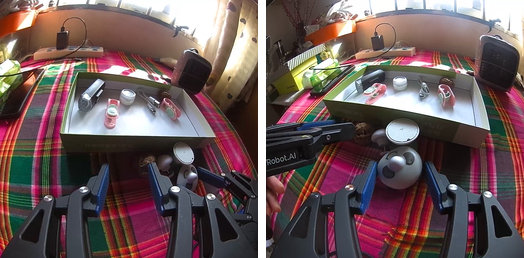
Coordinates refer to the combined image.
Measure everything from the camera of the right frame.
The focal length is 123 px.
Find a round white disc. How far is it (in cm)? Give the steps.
Location: (402, 131)
Edges: (387, 137), (417, 125)
Apparent size = sqrt((417 - 387)^2 + (137 - 125)^2) = 32 px
Actual size: about 3.4 cm
Distance from the camera = focal length * actual size / apparent size = 123 * 3.4 / 32 = 13.1 cm
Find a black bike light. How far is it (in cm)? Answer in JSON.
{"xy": [371, 80], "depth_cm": 22.2}
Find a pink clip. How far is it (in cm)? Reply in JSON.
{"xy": [375, 92], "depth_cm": 19.7}
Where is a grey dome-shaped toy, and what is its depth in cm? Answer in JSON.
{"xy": [399, 170], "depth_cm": 10.7}
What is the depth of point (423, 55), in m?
0.398
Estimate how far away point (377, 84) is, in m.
0.209
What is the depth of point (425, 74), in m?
0.225
